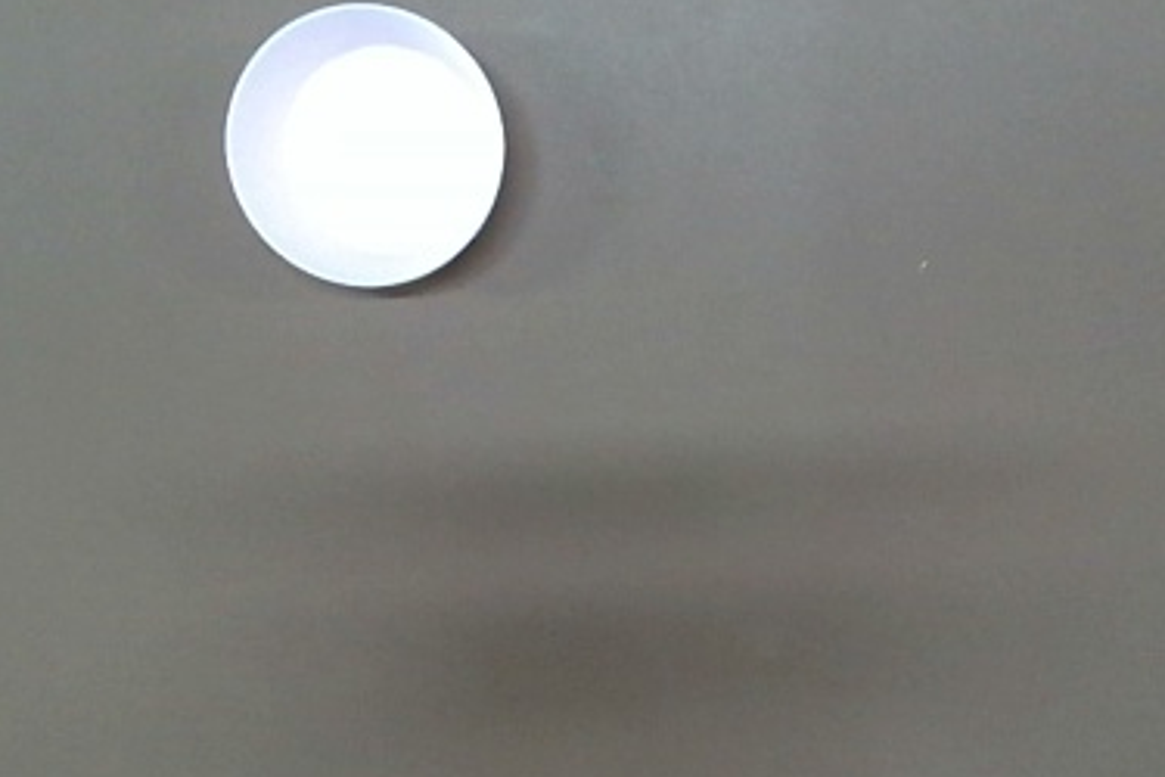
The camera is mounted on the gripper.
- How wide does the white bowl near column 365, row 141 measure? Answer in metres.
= 0.12
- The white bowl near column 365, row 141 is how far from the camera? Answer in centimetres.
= 55
